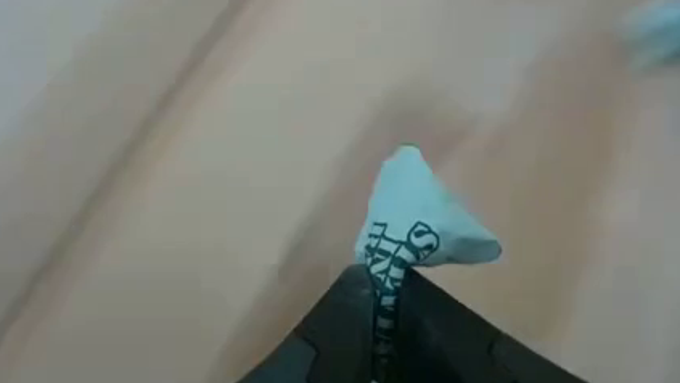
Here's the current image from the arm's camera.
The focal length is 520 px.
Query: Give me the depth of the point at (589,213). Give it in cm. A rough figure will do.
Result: In camera coordinates, the point at (589,213) has a depth of 17 cm.
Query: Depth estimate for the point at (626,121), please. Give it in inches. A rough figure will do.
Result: Relative to the camera, the point at (626,121) sits at a depth of 7 in.
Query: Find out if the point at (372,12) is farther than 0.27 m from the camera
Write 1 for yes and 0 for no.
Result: 0
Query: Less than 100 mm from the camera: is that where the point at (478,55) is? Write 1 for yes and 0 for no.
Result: 0
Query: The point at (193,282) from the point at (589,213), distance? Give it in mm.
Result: A string stretched from the point at (193,282) to the point at (589,213) would measure 128 mm.
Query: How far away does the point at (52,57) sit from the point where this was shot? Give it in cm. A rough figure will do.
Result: The distance between the lens and the point at (52,57) is 15 cm.
